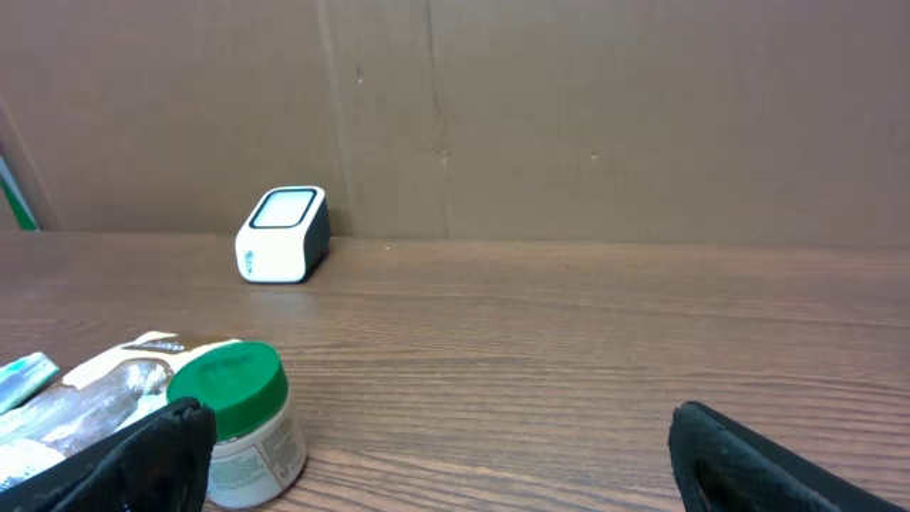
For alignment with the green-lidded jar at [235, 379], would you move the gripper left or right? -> left
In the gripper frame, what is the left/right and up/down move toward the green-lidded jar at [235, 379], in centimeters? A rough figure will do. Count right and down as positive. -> -13, 11
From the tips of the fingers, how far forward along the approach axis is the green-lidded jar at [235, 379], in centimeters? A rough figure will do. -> 15
